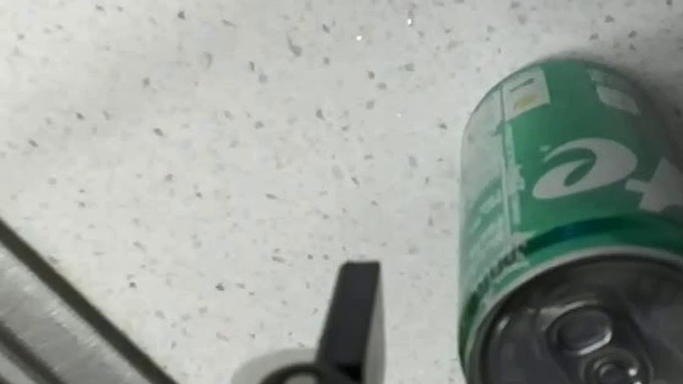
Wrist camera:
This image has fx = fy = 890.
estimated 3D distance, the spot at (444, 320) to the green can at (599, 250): 0.137 m.
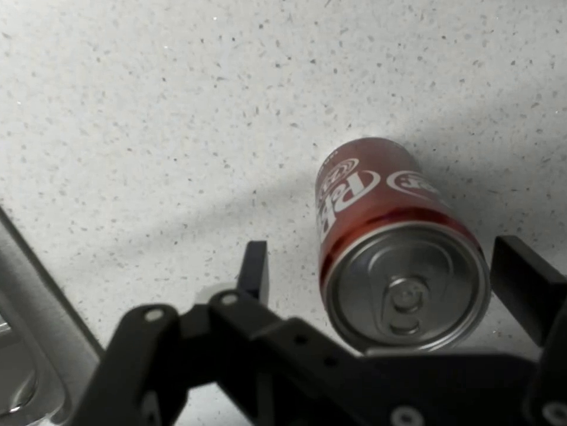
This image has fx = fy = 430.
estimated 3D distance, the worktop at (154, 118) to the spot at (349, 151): 0.103 m.
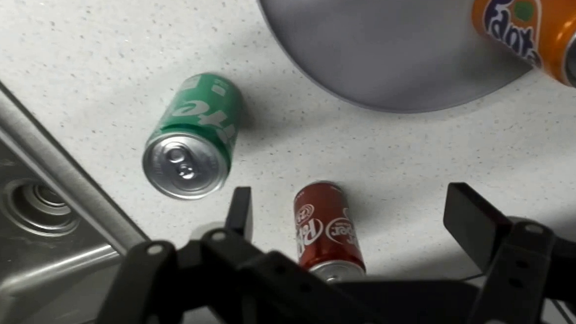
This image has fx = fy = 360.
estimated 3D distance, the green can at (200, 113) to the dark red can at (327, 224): 0.151 m.
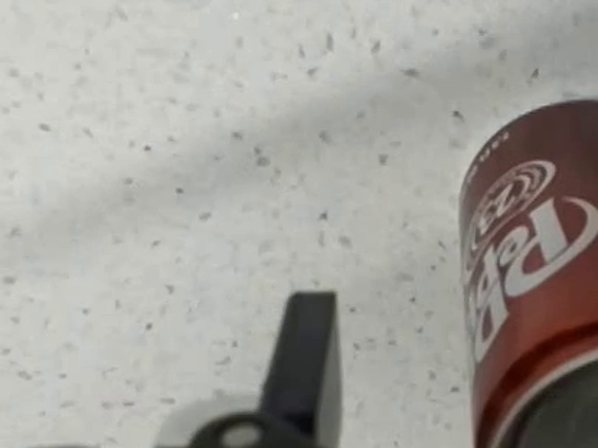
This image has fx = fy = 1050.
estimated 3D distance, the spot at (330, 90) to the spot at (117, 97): 0.051 m.
